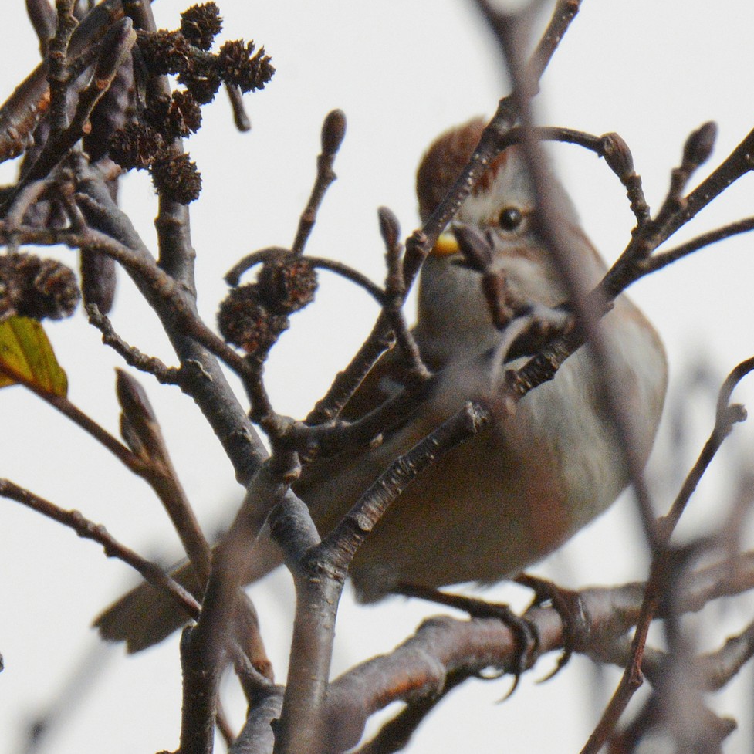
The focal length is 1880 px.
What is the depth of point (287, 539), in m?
0.328
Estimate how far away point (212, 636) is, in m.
0.305
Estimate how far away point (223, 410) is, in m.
0.342
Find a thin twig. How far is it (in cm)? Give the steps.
Position in the image: (322, 174)
Edges: (298, 252), (341, 111)
Size in the image = sqrt((341 - 298)^2 + (252 - 111)^2) = 147 px
Actual size: about 2.8 cm
Distance from the camera = focal length * actual size / size in the image = 1880 * 2.8 / 147 = 35.8 cm
